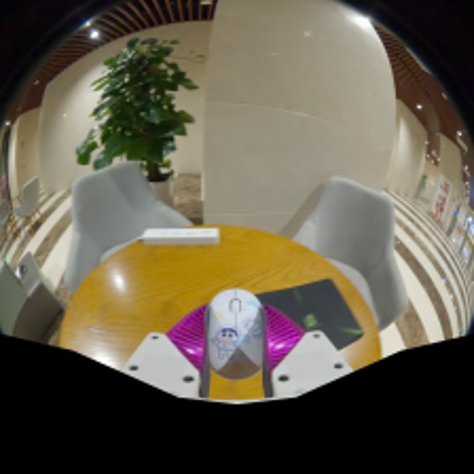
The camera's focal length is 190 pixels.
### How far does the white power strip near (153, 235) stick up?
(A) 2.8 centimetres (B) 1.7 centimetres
(A)

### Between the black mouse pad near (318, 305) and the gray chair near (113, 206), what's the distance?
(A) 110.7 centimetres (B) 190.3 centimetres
(A)

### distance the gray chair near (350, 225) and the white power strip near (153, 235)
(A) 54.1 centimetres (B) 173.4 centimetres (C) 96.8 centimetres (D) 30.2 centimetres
(C)

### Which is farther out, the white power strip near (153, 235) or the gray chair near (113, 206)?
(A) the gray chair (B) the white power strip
(A)

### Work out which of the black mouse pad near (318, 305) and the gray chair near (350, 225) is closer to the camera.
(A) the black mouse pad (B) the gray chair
(A)

